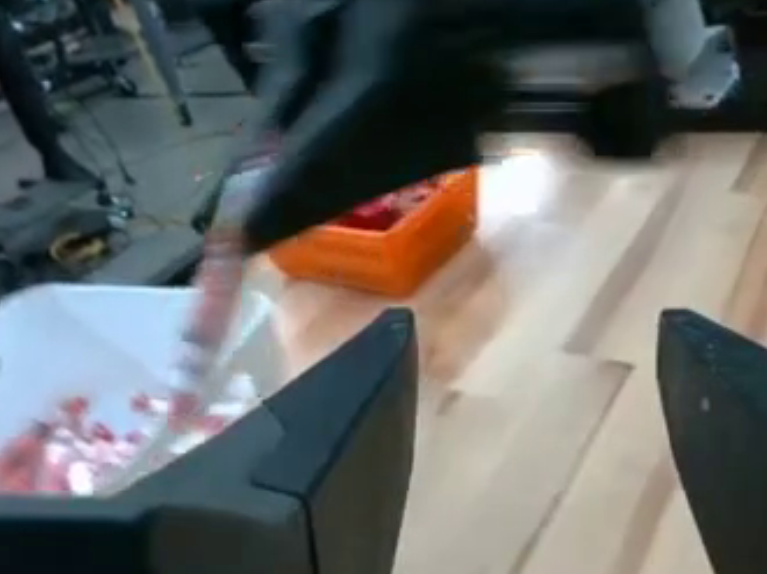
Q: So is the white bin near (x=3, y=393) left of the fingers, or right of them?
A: Left
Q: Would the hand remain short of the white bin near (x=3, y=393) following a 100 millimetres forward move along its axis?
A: Yes
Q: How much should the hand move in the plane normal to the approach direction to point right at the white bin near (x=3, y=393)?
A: Left: 280 millimetres, then down: 191 millimetres
